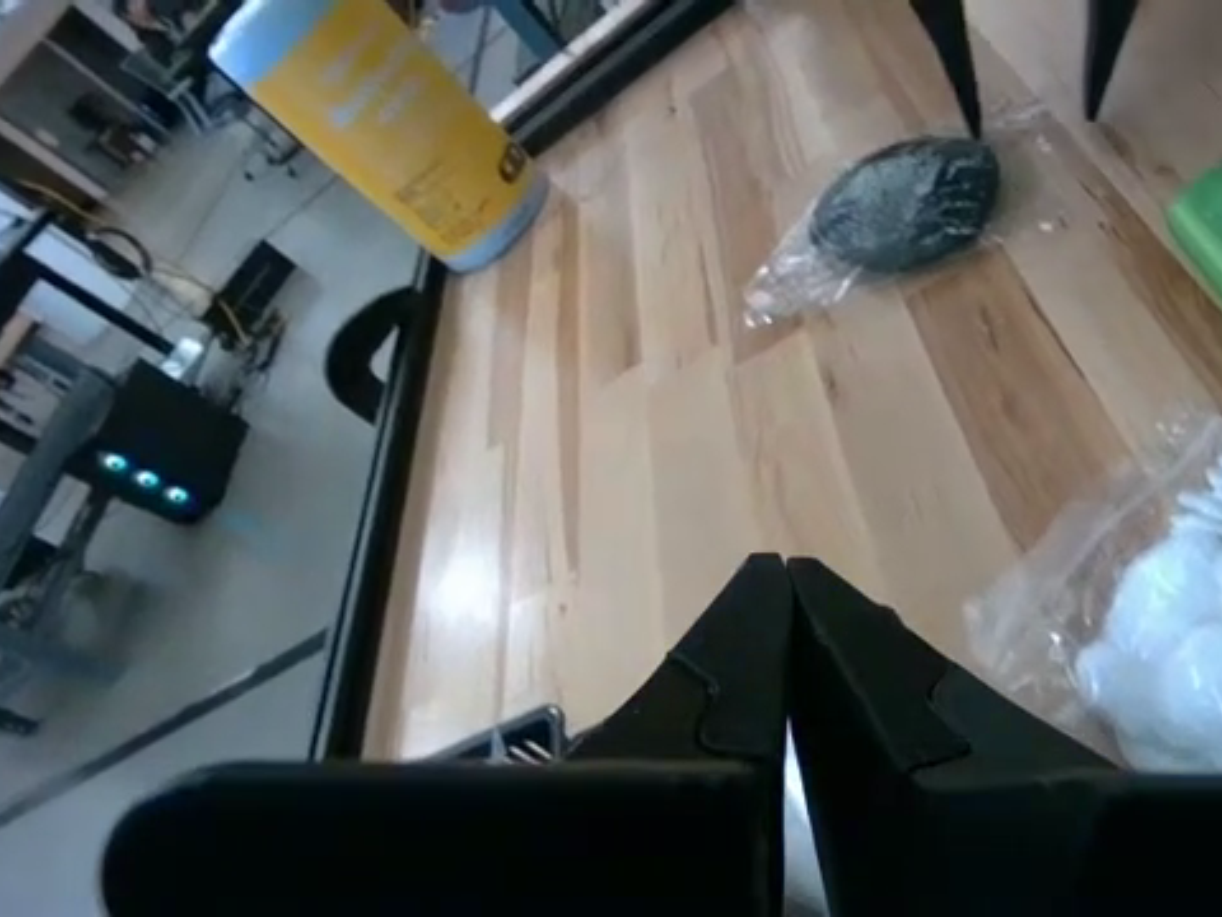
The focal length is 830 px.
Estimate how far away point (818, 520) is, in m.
0.308
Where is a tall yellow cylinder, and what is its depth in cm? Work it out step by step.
Pixel: (378, 115)
Opposite edges: (335, 171), (439, 56)
Span in the image = sqrt((439 - 335)^2 + (171 - 56)^2) = 155 px
Actual span: about 10.7 cm
Distance from the camera = focal length * actual span / span in the image = 830 * 10.7 / 155 = 57.3 cm
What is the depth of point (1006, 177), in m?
0.346
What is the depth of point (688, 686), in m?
0.069
